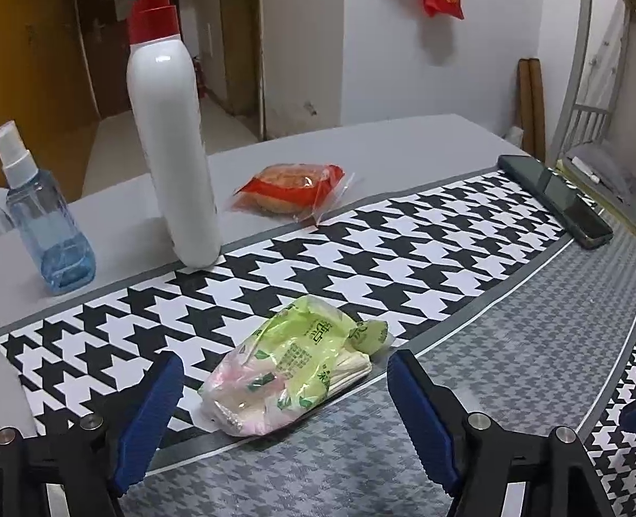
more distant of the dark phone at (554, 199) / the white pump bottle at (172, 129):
dark phone
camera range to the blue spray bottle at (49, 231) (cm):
16
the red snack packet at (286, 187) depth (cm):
25
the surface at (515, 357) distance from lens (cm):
17
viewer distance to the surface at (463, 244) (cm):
24
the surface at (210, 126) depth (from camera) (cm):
239
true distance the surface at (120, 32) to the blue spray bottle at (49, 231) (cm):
359
